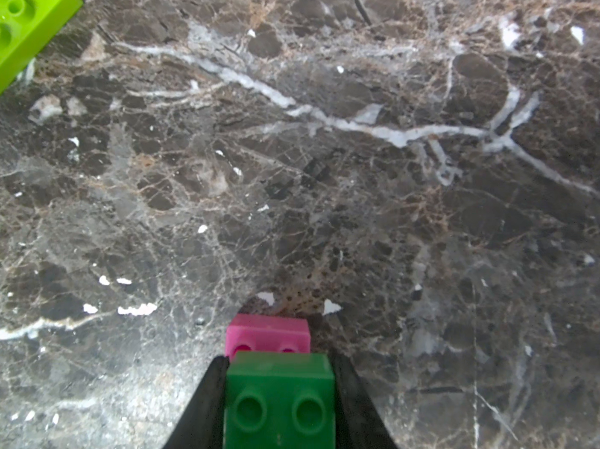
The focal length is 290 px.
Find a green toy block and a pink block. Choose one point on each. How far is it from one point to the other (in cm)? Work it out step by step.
Green toy block: at (28, 4), depth ≈ 13.4 cm
Pink block: at (259, 333), depth ≈ 10.7 cm
Gap in the image plane ≈ 17.1 cm
Depth gap = 13.4 - 10.7 = 2.7 cm
Straight-line distance = √(gap in the image plane² + depth gap²) = √(17.1² + 2.7²) = 17.3 cm
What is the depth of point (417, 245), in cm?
12.7
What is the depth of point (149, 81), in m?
0.141
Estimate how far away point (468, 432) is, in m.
0.118
